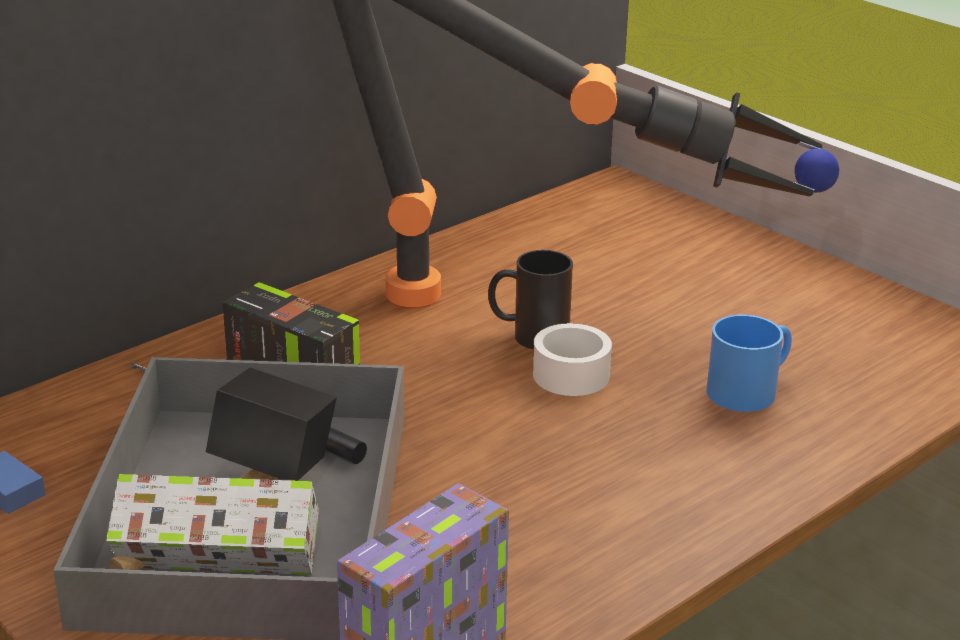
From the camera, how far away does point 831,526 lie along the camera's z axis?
2.404 metres

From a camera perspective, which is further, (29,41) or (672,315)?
(672,315)

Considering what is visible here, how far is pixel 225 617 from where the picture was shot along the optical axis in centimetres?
147.6

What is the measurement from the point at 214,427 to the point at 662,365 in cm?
60.9

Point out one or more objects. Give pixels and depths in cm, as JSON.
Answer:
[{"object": "box", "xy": [287, 329], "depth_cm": 184.5}]

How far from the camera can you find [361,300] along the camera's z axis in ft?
6.856

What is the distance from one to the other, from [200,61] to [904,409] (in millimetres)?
970

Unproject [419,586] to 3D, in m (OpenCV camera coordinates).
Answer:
(-0.050, 0.221, 1.260)

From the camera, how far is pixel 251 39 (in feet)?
6.329

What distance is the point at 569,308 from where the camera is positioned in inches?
77.66

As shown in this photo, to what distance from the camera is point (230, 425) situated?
163.1 centimetres

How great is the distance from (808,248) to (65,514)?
115.1cm

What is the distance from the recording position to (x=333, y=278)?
2.145 m

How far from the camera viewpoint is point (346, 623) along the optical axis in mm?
1288

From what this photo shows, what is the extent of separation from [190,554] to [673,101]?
0.822 metres

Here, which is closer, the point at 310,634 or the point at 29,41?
the point at 310,634

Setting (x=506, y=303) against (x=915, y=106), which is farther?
(x=915, y=106)

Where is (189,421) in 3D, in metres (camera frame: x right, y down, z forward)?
(-0.347, 0.121, 1.816)
